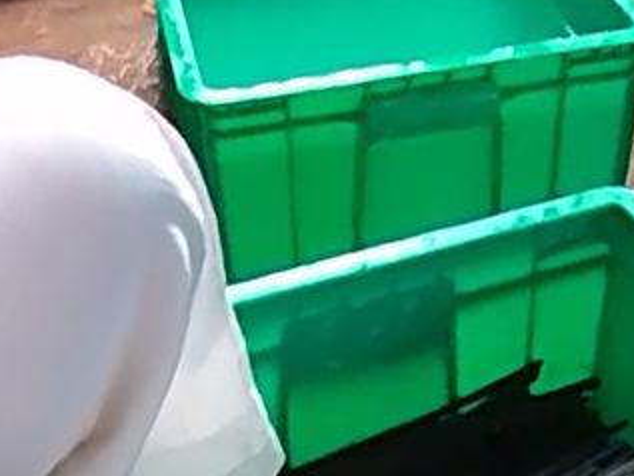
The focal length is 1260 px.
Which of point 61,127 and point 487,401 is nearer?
point 61,127

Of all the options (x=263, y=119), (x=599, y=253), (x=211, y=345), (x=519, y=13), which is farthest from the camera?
(x=519, y=13)

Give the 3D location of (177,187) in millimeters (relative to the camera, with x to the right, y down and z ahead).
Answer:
(-48, -17, 427)

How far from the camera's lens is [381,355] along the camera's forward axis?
764 mm

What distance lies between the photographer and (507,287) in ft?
2.545

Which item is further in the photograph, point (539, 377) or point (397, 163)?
point (397, 163)

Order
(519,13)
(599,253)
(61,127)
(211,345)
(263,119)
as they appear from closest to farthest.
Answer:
(61,127)
(211,345)
(599,253)
(263,119)
(519,13)

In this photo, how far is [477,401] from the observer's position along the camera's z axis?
824 millimetres

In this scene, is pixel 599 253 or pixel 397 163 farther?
pixel 397 163

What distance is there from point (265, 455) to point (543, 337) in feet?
0.991

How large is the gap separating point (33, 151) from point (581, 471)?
0.464 meters

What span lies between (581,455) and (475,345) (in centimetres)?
9.1

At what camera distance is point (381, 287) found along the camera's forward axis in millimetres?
741

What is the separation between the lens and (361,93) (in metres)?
0.888

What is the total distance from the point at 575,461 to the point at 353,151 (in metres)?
0.287

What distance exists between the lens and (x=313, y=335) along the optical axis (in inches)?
28.77

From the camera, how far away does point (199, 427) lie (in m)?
0.524

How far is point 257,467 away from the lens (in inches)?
22.45

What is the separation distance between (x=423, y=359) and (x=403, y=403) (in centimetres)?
3.0

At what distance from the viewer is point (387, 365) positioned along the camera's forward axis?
0.768m

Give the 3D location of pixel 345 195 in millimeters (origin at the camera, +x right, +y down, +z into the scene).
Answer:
(21, -33, 965)

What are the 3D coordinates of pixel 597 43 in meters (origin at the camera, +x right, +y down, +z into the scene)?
(0.204, -0.143, 0.924)

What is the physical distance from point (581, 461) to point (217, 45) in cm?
69.6
